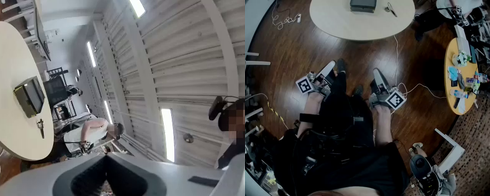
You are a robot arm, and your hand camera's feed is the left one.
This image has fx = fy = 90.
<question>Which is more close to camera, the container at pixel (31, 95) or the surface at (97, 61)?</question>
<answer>Should be the container at pixel (31, 95).</answer>
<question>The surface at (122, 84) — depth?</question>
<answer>371.3 cm or so.</answer>
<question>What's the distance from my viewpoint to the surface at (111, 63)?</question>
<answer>The depth is 346.4 cm.</answer>
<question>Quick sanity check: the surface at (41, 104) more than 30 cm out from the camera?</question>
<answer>Yes.</answer>
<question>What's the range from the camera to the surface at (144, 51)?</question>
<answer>229.5 cm, roughly.</answer>
